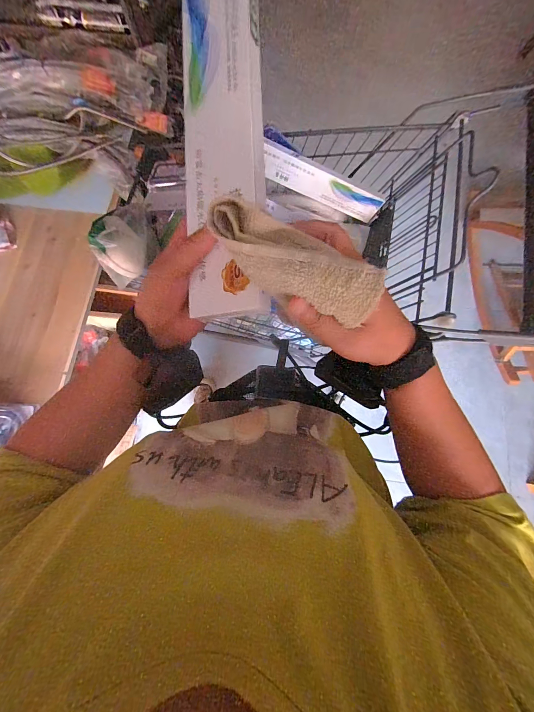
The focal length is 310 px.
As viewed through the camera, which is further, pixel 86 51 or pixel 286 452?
pixel 86 51

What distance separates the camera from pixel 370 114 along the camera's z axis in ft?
2.19

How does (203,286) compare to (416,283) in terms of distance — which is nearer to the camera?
(203,286)

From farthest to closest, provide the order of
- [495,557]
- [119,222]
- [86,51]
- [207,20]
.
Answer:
[86,51] → [119,222] → [207,20] → [495,557]

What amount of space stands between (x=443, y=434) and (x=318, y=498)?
0.454ft

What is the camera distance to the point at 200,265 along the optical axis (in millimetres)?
264

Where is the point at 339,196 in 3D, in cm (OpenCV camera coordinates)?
(17.3, -38.1, 72.5)

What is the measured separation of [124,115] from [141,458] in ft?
4.08

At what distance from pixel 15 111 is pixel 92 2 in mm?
454

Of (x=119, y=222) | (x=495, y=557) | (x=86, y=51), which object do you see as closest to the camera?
(x=495, y=557)

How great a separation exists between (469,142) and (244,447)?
68.3cm

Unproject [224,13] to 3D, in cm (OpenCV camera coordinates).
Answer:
(-3.7, -30.1, 26.6)

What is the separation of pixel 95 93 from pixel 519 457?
6.890 feet

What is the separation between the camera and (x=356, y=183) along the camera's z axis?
0.80 meters

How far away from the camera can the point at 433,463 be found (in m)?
0.28

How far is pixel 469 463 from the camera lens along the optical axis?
0.27 metres

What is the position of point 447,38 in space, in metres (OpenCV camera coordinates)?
(0.342, -0.600, 0.571)

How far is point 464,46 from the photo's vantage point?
1.882ft

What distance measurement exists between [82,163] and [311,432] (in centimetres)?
115.9

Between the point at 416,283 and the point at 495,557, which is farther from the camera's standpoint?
the point at 416,283

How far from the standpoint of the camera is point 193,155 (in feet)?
0.90

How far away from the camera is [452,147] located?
0.59 m

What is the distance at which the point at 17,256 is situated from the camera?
2.966 ft
